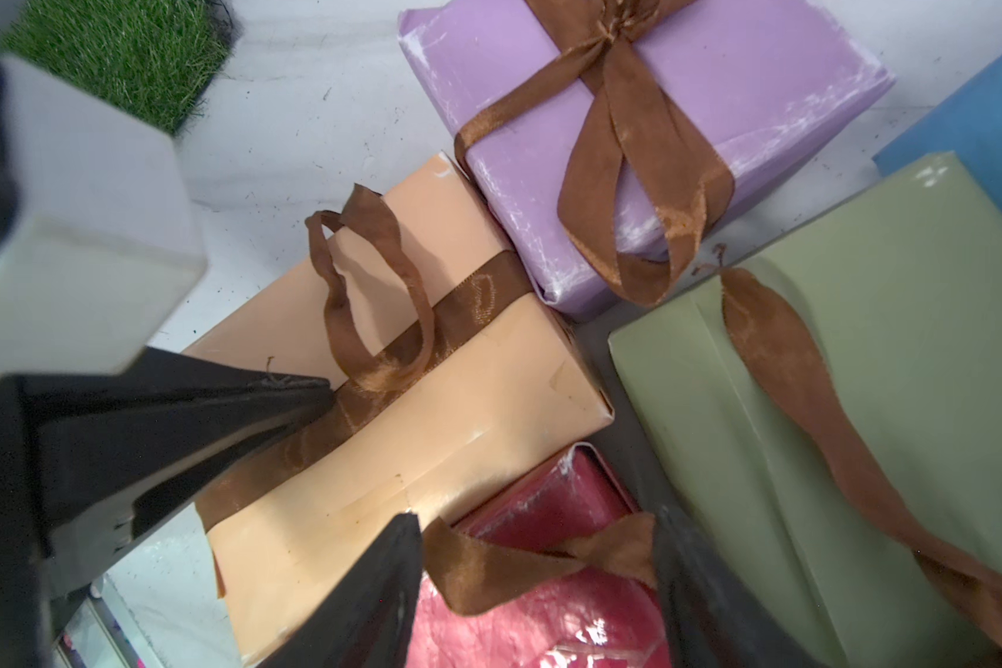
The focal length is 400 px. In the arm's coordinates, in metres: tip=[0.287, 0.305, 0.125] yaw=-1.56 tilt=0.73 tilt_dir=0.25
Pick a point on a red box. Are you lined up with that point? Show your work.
Red box: at (588, 620)
Going straight down, the gripper lands at: (554, 505)
Offset right in the picture ≈ 0.011 m
Offset up in the picture ≈ -0.029 m
Picture right, in the arm's axes = (cos(yaw), sin(yaw)) = (cos(-1.56), sin(-1.56)) = (0.011, -1.000)
Picture up, in the arm's axes = (-sin(yaw), cos(yaw)) = (1.000, 0.011)
Move = offset right × picture right + offset up × picture up = 0.011 × (0.011, -1.000) + (-0.029) × (1.000, 0.011) = (-0.029, -0.011) m
New position = tip + move = (0.287, 0.305) + (-0.029, -0.011) = (0.258, 0.294) m
Length of the move = √((-0.029)² + (-0.011)²) = 0.031 m
Lined up (within 0.02 m)? 0.031 ≥ 0.02, so no
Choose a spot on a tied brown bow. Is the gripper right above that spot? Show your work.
Tied brown bow: at (639, 131)
Going straight down, the gripper lands at: (554, 505)
Offset right in the picture ≈ 0.031 m
Offset up in the picture ≈ 0.113 m
Picture right, in the arm's axes = (cos(yaw), sin(yaw)) = (cos(-1.56), sin(-1.56)) = (0.011, -1.000)
Picture up, in the arm's axes = (-sin(yaw), cos(yaw)) = (1.000, 0.011)
Move = offset right × picture right + offset up × picture up = 0.031 × (0.011, -1.000) + 0.113 × (1.000, 0.011) = (0.113, -0.030) m
New position = tip + move = (0.287, 0.305) + (0.113, -0.030) = (0.400, 0.275) m
Length of the move = √(0.113² + (-0.030)²) = 0.117 m
Lined up (within 0.02 m)? 0.117 ≥ 0.02, so no
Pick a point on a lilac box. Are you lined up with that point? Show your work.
Lilac box: at (752, 57)
Going straight down, the gripper lands at: (554, 505)
Offset right in the picture ≈ 0.071 m
Offset up in the picture ≈ 0.137 m
Picture right, in the arm's axes = (cos(yaw), sin(yaw)) = (cos(-1.56), sin(-1.56)) = (0.011, -1.000)
Picture up, in the arm's axes = (-sin(yaw), cos(yaw)) = (1.000, 0.011)
Move = offset right × picture right + offset up × picture up = 0.071 × (0.011, -1.000) + 0.137 × (1.000, 0.011) = (0.138, -0.069) m
New position = tip + move = (0.287, 0.305) + (0.138, -0.069) = (0.425, 0.236) m
Length of the move = √(0.138² + (-0.069)²) = 0.154 m
Lined up (within 0.02 m)? 0.154 ≥ 0.02, so no
